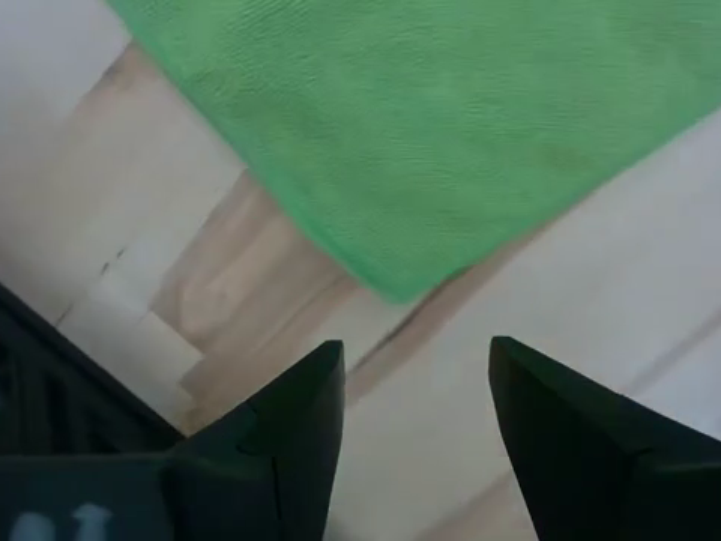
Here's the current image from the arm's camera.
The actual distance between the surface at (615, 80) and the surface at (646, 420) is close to 13.9cm.
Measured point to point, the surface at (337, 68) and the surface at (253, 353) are 10.7cm apart.
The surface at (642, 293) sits 18.0cm from the camera.
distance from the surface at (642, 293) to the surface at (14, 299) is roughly 23.5cm
